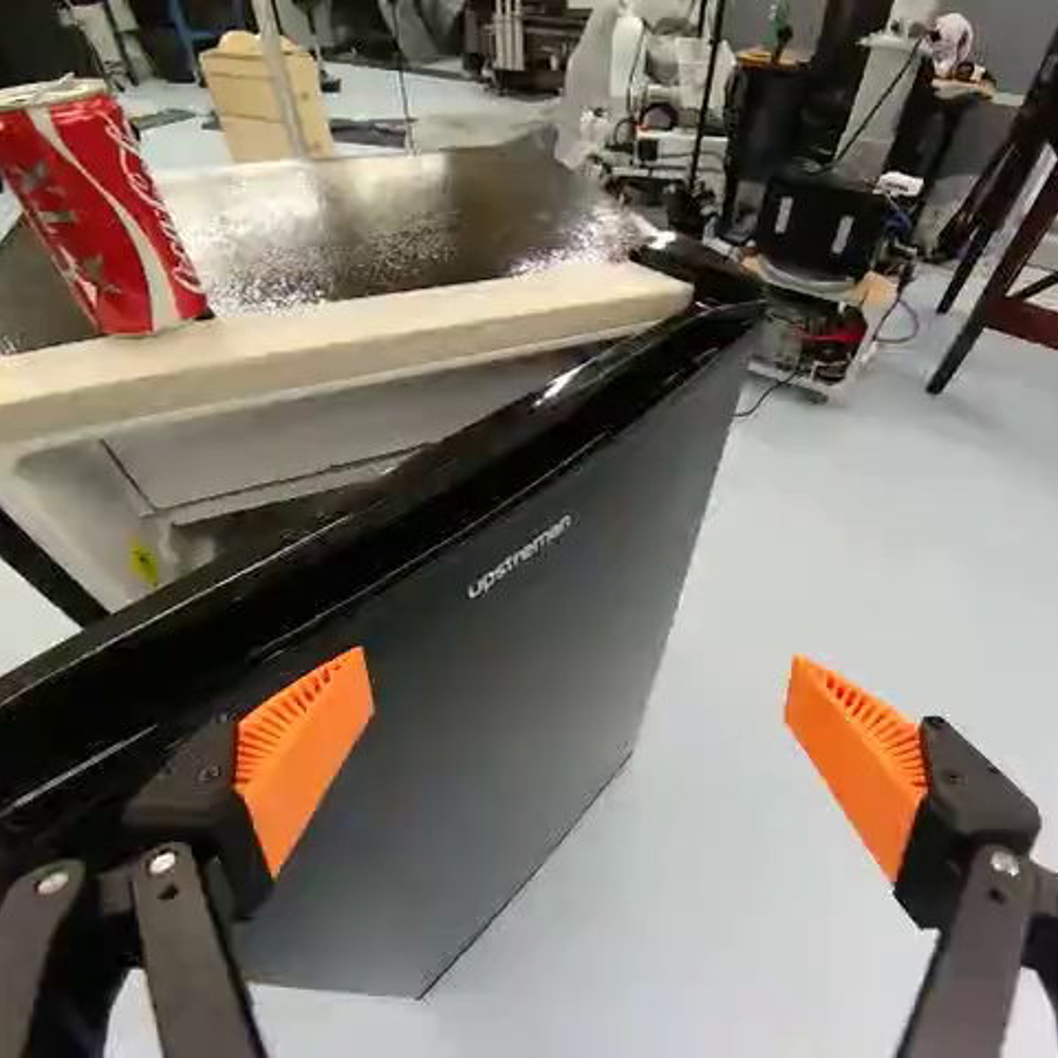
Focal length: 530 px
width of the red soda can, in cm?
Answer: 5.7 centimeters
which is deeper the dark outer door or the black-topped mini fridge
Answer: the black-topped mini fridge
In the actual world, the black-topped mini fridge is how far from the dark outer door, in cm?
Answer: 31.9 centimeters
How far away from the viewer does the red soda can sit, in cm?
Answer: 23.4 centimeters
